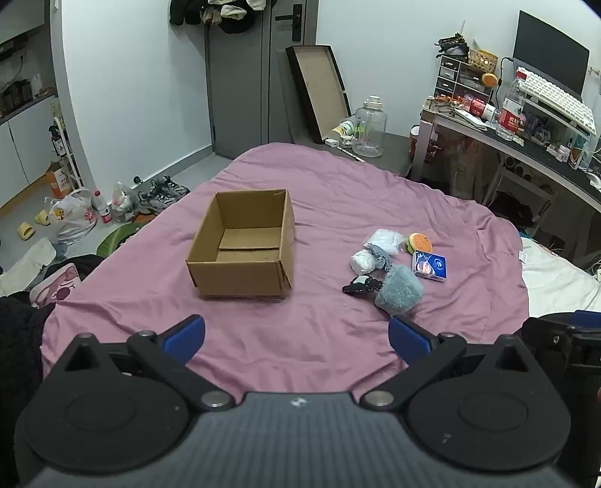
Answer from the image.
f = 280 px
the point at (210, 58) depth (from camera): 1383 mm
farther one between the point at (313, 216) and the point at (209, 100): the point at (209, 100)
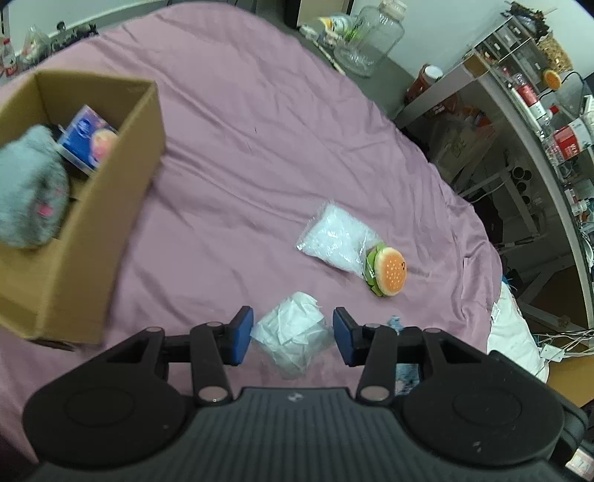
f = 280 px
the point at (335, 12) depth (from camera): 616 mm
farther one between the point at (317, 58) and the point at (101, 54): the point at (317, 58)
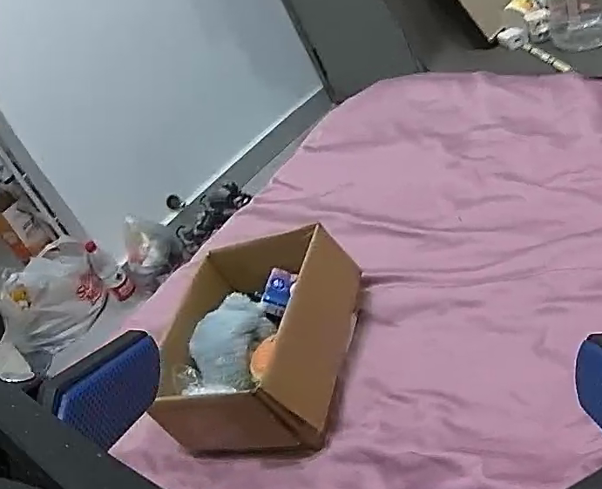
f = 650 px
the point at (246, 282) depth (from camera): 693 mm
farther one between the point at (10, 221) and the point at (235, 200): the point at (10, 221)
